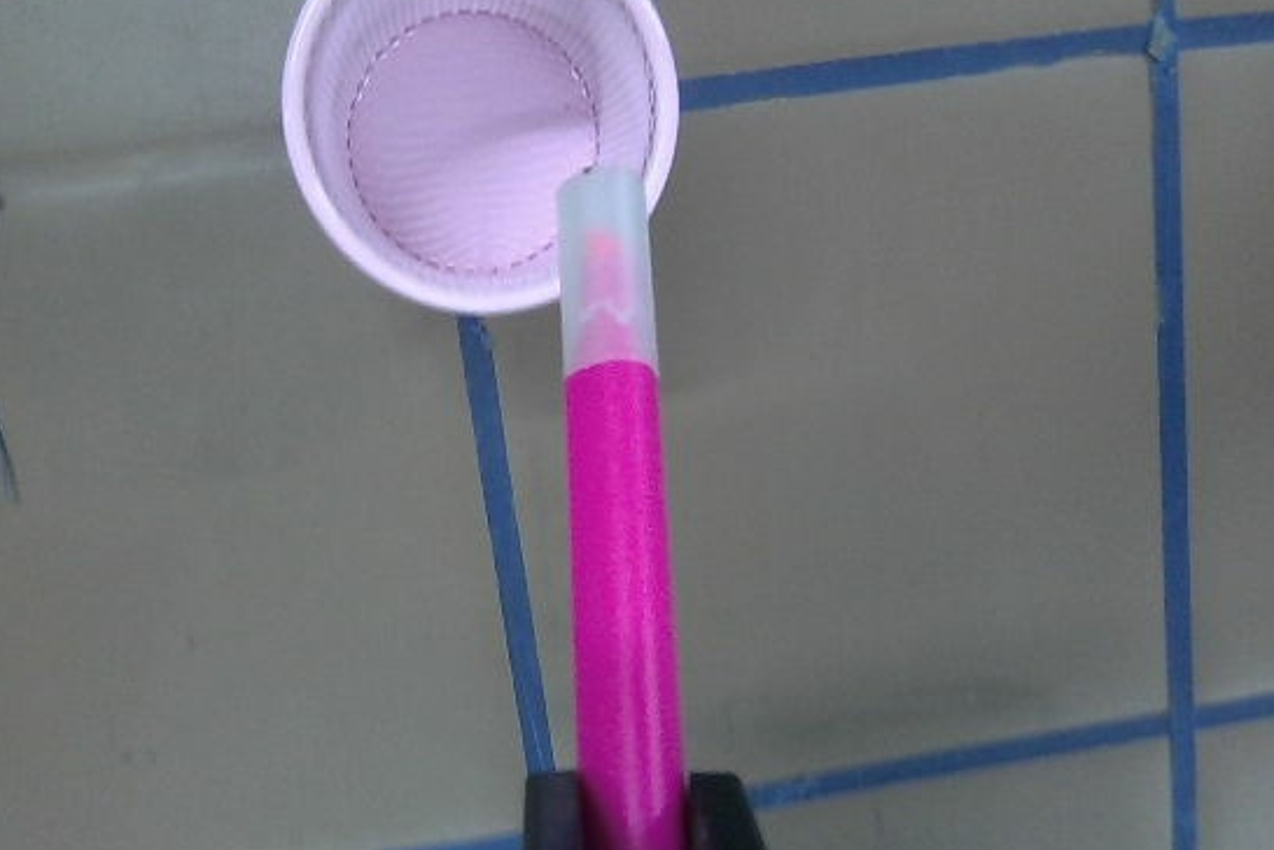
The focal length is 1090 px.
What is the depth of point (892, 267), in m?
0.363
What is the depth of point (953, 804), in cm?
40.5
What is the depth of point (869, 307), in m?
0.365
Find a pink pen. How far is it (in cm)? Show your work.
Pixel: (619, 505)
Endpoints: (576, 594), (671, 589)
Size in the image = sqrt((671 - 576)**2 + (594 - 589)**2) = 95 px
Actual size ~ 1.4 cm
Distance from the camera = focal length * actual size / size in the image = 1090 * 1.4 / 95 = 16.1 cm
